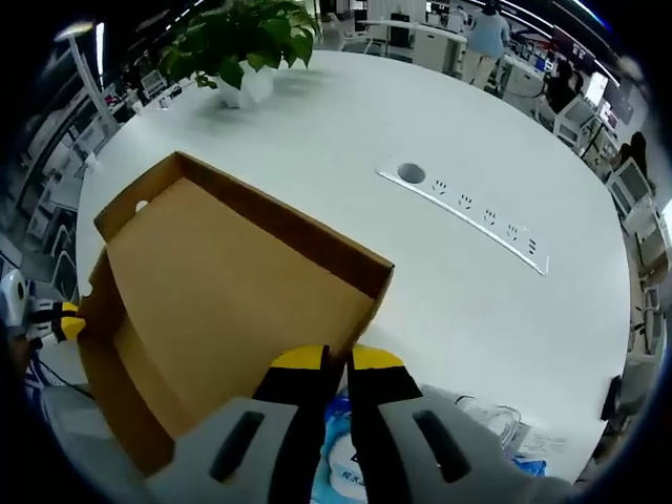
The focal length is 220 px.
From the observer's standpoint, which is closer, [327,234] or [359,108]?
[327,234]

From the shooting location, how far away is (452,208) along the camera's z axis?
25.9cm

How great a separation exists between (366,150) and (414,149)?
77 mm

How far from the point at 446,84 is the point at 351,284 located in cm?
66.7

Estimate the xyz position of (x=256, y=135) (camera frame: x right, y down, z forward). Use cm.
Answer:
(-15.1, -21.0, 35.7)

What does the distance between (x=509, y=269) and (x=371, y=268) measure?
208 millimetres

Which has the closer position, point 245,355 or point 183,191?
point 245,355

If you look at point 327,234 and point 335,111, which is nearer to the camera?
point 327,234

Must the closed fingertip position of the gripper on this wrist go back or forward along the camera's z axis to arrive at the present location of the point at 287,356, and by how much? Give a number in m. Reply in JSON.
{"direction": "back", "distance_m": 0.034}

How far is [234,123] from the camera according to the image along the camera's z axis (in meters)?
0.395

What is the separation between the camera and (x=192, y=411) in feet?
0.309

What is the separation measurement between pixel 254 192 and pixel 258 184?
0.143 m

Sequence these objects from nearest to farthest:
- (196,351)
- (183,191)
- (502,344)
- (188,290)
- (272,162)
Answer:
1. (196,351)
2. (188,290)
3. (502,344)
4. (183,191)
5. (272,162)

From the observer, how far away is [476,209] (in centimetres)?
25.8

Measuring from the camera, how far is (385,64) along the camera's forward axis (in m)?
0.532

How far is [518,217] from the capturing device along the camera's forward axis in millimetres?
248

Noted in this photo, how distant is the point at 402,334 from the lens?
19.8 cm

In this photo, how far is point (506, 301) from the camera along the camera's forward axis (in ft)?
0.654

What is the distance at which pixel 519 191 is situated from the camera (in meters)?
0.270

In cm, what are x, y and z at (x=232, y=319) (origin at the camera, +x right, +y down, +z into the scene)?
(-7.5, 5.2, 14.1)

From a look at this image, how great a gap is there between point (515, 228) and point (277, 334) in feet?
1.064

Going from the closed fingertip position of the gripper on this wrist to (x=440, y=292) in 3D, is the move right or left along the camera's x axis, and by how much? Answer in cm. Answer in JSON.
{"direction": "right", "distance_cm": 9.8}

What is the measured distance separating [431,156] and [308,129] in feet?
0.705

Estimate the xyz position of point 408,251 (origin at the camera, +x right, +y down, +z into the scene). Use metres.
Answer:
(0.080, 0.004, 0.237)

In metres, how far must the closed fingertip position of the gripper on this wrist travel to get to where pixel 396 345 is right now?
0.089

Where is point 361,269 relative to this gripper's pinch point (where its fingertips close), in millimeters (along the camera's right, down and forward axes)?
(5, -41, 22)

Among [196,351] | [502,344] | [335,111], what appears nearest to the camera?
[196,351]
